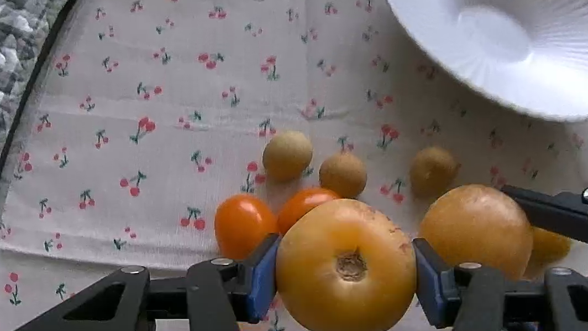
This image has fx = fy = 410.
The big yellow-orange fruit at <344, 264> stays where it is. Does the white ribbed plate at <482, 2> need to be moved left or right to reach it?

left

the spot where the white ribbed plate at <482, 2> is: what camera-relative move (left/right, up/down, forward/back) gets the cherry-print cloth at <209, 42> there? Report lengths in cm.

21.7 centimeters to the right, 5.4 centimeters up and 5.9 centimeters forward

Is the big yellow-orange fruit at <344, 264> too wide relative to a 7 centimeters gripper opening?

no

To reach the white ribbed plate at <482, 2>, which vertical direction in the picture must the big yellow-orange fruit at <344, 264> travel?

up

The cherry-print cloth at <209, 42> is the goal; which way does the big yellow-orange fruit at <344, 264> move relative to the camera: farther or closer?

farther

